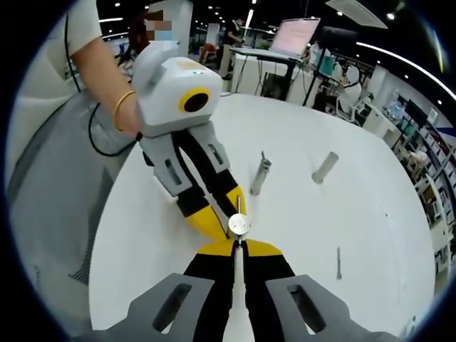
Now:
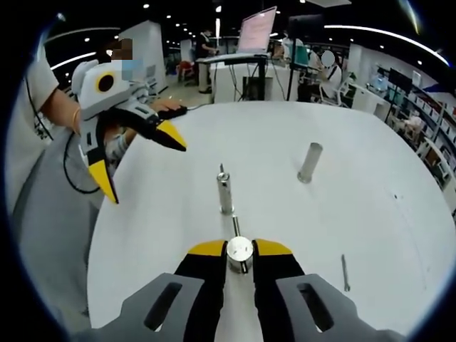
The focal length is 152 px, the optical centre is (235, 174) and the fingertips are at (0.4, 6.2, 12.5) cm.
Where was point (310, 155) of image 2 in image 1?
[327, 162]
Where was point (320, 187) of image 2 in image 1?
[329, 190]
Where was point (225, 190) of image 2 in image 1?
[265, 173]
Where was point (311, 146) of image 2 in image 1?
[329, 154]
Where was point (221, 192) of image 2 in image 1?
[261, 174]
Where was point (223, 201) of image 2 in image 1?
[255, 183]
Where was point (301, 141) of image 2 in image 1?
[318, 147]
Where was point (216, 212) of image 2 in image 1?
[244, 192]
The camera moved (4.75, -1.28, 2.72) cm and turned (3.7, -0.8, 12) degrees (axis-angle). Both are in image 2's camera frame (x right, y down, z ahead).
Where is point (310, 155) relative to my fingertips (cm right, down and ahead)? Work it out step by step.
Same point in image 1: (327, 162)
Lens distortion: too large to triangulate
Depth ≈ 19.4 cm
Right of the camera ≈ 10.5 cm
Down from the camera ≈ -2.6 cm
Offset = (right, down, depth) − fingertips = (10.5, -2.6, 19.4) − (0.4, 6.2, 12.5) = (10.1, -8.8, 6.9) cm
Is that point where the fingertips would close? no
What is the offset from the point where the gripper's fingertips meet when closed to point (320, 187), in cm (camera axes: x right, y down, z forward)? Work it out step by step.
Same point in image 1: (329, 190)
Lens distortion: too large to triangulate
Depth ≈ 21.6 cm
Right of the camera ≈ 13.8 cm
Down from the camera ≈ 2.1 cm
Offset = (right, down, depth) − fingertips = (13.8, 2.1, 21.6) − (0.4, 6.2, 12.5) = (13.4, -4.1, 9.1) cm
Is that point where the fingertips would close? no
